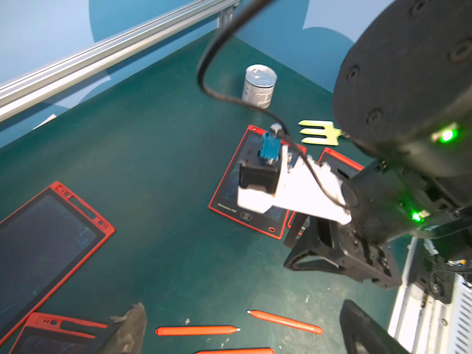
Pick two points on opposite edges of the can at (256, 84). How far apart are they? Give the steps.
Actual span: about 6.8 cm
Edges: (244, 81), (273, 89)
Apparent span = sqrt((273 - 244)^2 + (89 - 81)^2) = 30 px
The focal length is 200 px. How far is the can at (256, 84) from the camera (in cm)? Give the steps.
Depth = focal length * actual span / apparent span = 200 * 6.8 / 30 = 45.3 cm
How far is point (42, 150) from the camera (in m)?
0.37
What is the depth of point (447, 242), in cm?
34.4
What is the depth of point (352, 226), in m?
0.17
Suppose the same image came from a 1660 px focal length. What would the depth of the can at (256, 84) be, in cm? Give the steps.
Depth = focal length * actual span / apparent span = 1660 * 6.8 / 30 = 376.3 cm
